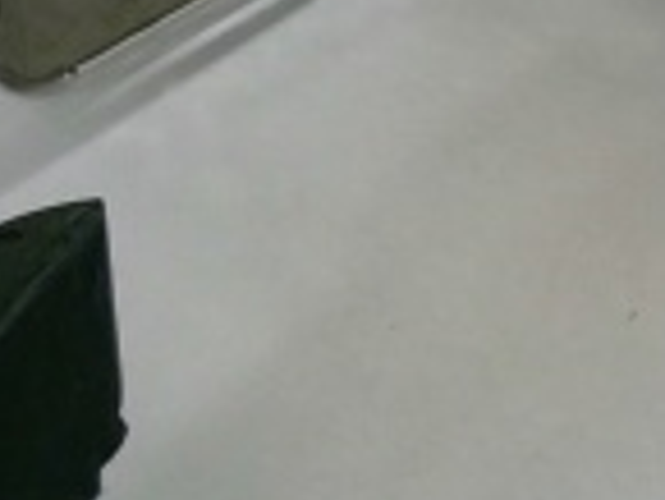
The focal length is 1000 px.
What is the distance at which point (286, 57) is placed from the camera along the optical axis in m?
0.307

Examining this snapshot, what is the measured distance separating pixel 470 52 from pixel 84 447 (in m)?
0.251

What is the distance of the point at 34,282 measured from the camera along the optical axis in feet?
0.278

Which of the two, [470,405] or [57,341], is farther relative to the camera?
[470,405]

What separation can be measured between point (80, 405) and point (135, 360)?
14.6 cm

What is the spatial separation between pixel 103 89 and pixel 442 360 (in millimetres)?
124

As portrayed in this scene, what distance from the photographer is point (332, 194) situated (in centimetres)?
27.7

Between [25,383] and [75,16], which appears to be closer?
[25,383]

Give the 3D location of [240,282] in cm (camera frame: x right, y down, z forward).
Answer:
(-2.3, 0.8, 25.5)

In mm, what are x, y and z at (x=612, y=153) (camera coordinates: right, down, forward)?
(88, -30, 305)

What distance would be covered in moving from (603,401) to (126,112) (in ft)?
0.496

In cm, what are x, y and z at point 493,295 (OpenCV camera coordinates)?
(4.3, 1.2, 26.4)

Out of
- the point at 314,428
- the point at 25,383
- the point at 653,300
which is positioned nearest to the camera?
the point at 25,383

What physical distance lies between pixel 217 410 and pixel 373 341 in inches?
1.67

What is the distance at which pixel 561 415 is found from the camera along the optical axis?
0.806 ft

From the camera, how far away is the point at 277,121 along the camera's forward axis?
0.290 m

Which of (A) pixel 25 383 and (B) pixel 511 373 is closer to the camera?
(A) pixel 25 383

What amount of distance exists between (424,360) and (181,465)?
6.4 centimetres

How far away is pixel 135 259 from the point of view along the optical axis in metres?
0.254

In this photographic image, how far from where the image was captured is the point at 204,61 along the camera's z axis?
300 mm

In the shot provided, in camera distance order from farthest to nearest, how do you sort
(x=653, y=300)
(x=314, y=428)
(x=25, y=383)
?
(x=653, y=300) > (x=314, y=428) > (x=25, y=383)

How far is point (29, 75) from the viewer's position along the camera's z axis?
277mm

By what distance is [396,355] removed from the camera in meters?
0.249
